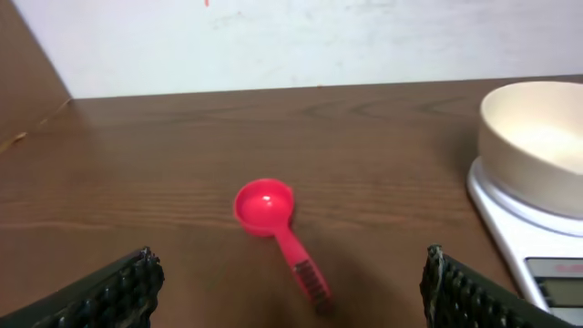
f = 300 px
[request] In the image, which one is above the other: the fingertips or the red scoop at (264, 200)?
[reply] The red scoop at (264, 200)
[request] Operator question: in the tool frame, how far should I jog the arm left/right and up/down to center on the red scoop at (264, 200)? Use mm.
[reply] Left: 35 millimetres, then down: 126 millimetres
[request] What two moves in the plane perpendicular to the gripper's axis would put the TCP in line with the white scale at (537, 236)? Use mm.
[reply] Right: 226 millimetres, then down: 106 millimetres
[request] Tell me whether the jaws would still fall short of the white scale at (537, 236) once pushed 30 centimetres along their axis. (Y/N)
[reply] N
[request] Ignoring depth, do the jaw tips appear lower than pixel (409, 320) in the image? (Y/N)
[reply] N
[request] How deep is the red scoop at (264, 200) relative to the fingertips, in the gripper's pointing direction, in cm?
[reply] 23.2 centimetres
